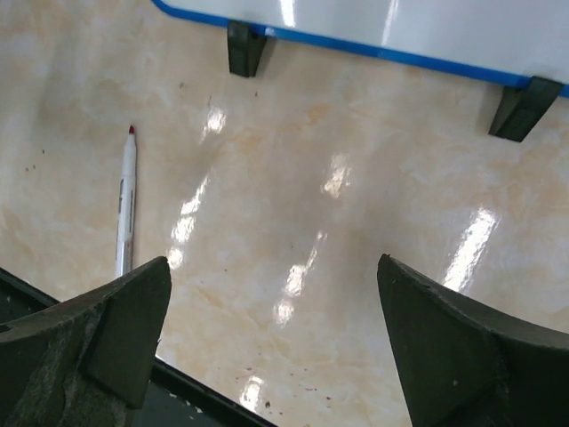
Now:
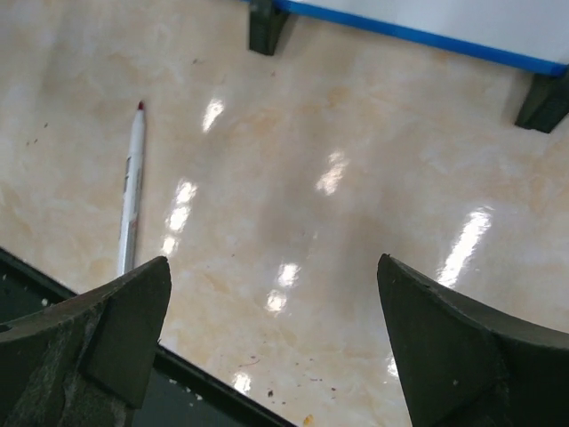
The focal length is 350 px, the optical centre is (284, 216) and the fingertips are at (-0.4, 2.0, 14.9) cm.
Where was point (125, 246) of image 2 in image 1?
[121, 265]
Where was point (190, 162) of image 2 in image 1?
[181, 181]
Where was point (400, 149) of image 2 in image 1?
[381, 161]
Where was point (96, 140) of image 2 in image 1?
[91, 164]
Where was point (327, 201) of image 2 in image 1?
[314, 214]
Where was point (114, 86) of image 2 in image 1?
[106, 112]
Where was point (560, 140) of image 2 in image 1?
[534, 148]
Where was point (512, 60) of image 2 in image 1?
[481, 75]
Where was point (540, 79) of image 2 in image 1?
[509, 91]
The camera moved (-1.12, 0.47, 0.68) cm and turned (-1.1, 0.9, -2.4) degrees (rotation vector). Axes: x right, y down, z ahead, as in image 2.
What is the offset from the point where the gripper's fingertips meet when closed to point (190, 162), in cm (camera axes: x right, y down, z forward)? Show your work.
Match in image 1: (181, 181)
Lens distortion: small
Without the rotation = (181, 181) rotated by (1.1, -0.9, 2.4) degrees = (176, 170)
Parallax in x = 176 - 190 = -14 px
Pixels from centre = 176 - 284 = -108 px
Depth = (focal length * move right - pixels from centre * move ahead) / parallax = (350 * (-1.12) - (-108) * 0.68) / (-14) = (-392 - (-73.44)) / (-14) = -318.56 / (-14) = 22.8 cm
Right of the camera = (x - centre x) * depth / focal length = (190 - 284) * 22.8 / 350 = -6.1 cm
Down from the camera = (y - centre y) * depth / focal length = (162 - 216) * 22.8 / 350 = -3.5 cm
Offset = (right, down, depth) - fingertips = (-6.1, -3.5, 22.8) - (-0.4, 2.0, 14.9) = (-5.7, -5.5, 7.9) cm
If I closed now, would that point be between the fingertips? no
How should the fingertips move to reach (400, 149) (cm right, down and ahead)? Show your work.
Match in image 1: (381, 161)
Lens distortion: small
Without the rotation = (381, 161) rotated by (1.1, -0.9, 2.4) degrees = (378, 158)
Parallax in x = 378 - 400 = -22 px
Pixels from centre = 378 - 284 = 94 px
Depth = (focal length * move right - pixels from centre * move ahead) / parallax = (350 * (-1.12) - 94 * 0.68) / (-22) = (-392 - 63.92) / (-22) = -455.92 / (-22) = 20.7 cm
Right of the camera = (x - centre x) * depth / focal length = (400 - 284) * 20.7 / 350 = 6.9 cm
Down from the camera = (y - centre y) * depth / focal length = (149 - 216) * 20.7 / 350 = -4.0 cm
Offset = (right, down, depth) - fingertips = (6.9, -4.0, 20.7) - (-0.4, 2.0, 14.9) = (7.3, -6.0, 5.8) cm
If I closed now, would that point be between the fingertips? no
